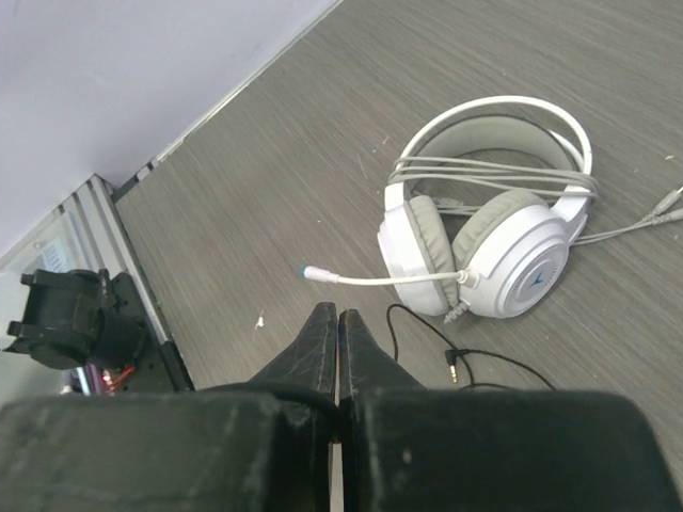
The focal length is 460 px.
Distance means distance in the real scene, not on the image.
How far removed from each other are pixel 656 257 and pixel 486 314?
0.499 ft

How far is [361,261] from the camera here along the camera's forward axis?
0.477 metres

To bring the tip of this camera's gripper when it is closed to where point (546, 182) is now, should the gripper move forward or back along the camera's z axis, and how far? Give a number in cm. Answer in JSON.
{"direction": "forward", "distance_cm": 23.0}

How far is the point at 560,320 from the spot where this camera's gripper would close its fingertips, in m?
0.298

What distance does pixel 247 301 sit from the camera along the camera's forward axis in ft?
1.692

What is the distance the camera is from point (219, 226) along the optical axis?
1.891 ft

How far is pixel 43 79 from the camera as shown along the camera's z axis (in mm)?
598

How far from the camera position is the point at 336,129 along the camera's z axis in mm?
562

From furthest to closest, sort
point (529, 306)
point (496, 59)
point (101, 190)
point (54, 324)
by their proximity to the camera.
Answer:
point (101, 190) > point (496, 59) > point (54, 324) > point (529, 306)

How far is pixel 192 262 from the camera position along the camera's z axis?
57.0 centimetres

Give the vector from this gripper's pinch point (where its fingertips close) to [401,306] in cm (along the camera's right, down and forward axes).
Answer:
(5.9, 2.8, 28.8)

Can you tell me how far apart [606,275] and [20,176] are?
0.751 metres

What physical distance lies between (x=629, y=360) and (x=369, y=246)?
249 millimetres

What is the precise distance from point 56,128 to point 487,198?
1.934 ft

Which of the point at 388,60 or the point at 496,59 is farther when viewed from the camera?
the point at 388,60

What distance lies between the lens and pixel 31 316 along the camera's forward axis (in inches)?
16.18

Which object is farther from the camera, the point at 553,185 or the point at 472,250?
the point at 553,185

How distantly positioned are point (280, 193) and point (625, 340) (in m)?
0.386

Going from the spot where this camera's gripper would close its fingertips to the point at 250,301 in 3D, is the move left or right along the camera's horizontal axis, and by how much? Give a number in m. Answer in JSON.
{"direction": "left", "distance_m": 0.100}

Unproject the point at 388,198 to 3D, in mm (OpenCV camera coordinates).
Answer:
(44, -53, 427)

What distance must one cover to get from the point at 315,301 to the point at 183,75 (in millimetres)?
432

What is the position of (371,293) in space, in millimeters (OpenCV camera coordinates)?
(30, 38, 458)

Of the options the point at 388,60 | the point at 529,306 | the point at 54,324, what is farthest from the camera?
the point at 388,60

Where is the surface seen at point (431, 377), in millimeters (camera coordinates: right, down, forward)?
(80, 107, 405)

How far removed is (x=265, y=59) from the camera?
0.721 meters

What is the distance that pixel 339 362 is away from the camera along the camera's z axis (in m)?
0.098

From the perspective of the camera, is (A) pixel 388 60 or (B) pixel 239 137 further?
(B) pixel 239 137
